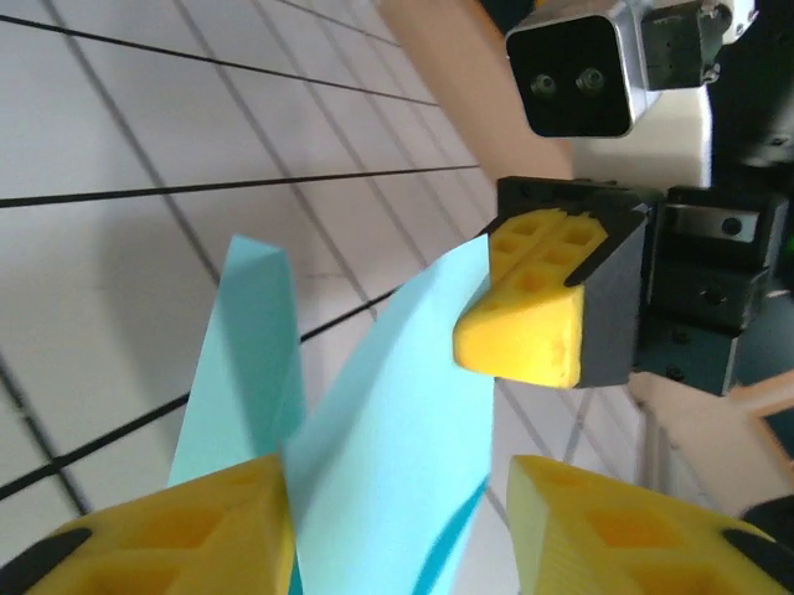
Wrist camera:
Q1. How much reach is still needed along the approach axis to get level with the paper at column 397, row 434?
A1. I'd say 0.020 m.

